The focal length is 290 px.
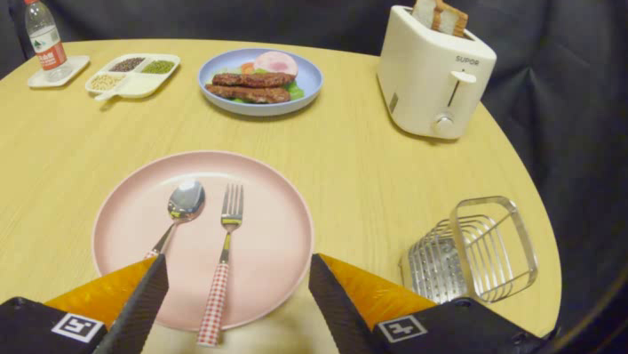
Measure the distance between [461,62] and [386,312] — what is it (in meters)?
0.341

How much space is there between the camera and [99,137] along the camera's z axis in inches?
12.09

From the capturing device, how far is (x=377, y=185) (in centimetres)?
34.1

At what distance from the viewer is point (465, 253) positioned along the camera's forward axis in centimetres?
16.6

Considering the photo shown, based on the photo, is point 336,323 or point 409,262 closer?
point 336,323

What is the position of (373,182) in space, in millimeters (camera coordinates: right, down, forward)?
(73, 10, 343)

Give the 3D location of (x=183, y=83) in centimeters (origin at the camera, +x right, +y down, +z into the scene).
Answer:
(-21.7, -17.9, 42.2)

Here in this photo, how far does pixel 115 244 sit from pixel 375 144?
344 millimetres

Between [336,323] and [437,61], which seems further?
[437,61]

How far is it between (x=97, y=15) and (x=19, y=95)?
15.43 inches

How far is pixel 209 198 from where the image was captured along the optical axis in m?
0.277

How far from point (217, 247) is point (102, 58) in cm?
55.9

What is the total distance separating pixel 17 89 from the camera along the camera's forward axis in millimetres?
329

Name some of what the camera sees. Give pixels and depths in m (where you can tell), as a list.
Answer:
- white toaster [434, 72]: 0.323 m
- fork [222, 266]: 0.224 m
- white divided dish [133, 74]: 0.389 m
- water bottle [45, 36]
- metal spoon [185, 203]: 0.255 m
- pink plate [277, 199]: 0.286 m

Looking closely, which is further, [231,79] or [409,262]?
[231,79]

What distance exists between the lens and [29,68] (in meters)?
0.386

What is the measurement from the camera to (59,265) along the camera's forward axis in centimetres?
18.3

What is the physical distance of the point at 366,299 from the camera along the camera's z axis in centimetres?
10.8
